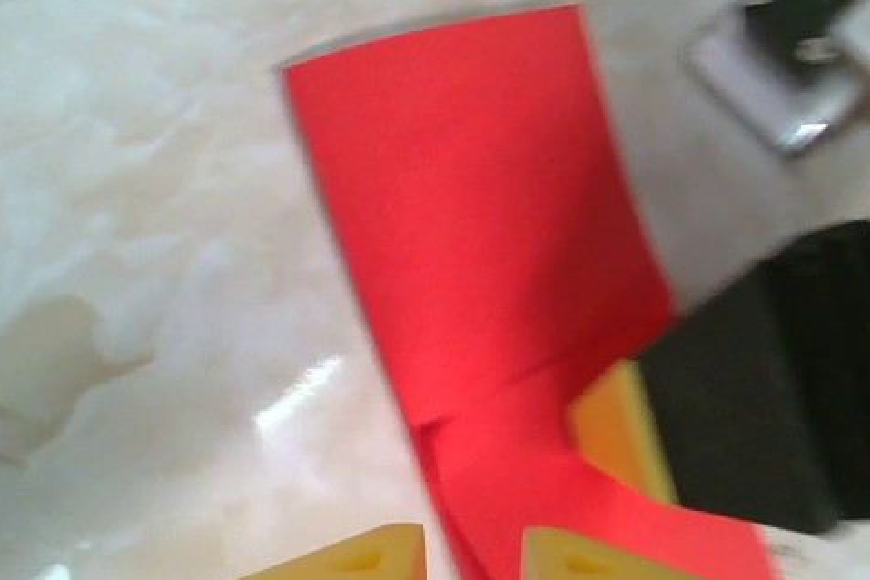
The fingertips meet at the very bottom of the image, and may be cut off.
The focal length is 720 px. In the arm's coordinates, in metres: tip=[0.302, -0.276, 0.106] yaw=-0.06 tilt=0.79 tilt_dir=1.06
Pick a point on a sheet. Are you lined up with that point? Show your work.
Sheet: at (465, 204)
Where the gripper would land, going straight down: (324, 518)
Offset right in the image ≈ 0.035 m
Offset up in the image ≈ 0.085 m
Image right, in the arm's axes = (cos(yaw), sin(yaw)) = (cos(-0.06), sin(-0.06)) = (0.998, -0.060)
Image up, in the arm's axes = (-sin(yaw), cos(yaw)) = (0.060, 0.998)
Move = offset right * image right + offset up * image up = 0.035 * (0.998, -0.060) + 0.085 * (0.060, 0.998) = (0.040, 0.083) m
Target = tip + move = (0.302, -0.276) + (0.040, 0.083) = (0.342, -0.193) m
Length of the move = sqrt(0.040^2 + 0.083^2) = 0.092 m
Lined up (within 0.02 m)? 0.092 >= 0.02, so no
